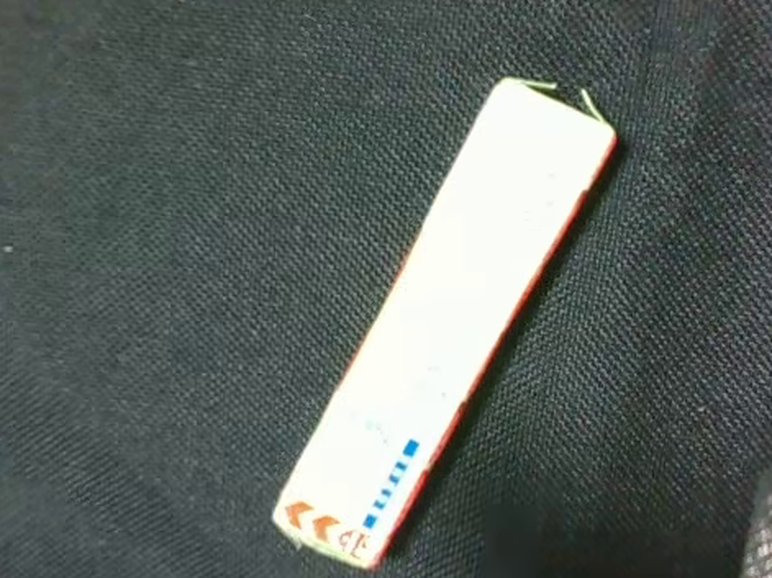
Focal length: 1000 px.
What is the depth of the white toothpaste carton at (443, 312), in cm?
24.6
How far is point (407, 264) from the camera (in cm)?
23.8
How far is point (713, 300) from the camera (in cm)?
24.7
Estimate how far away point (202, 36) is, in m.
0.250
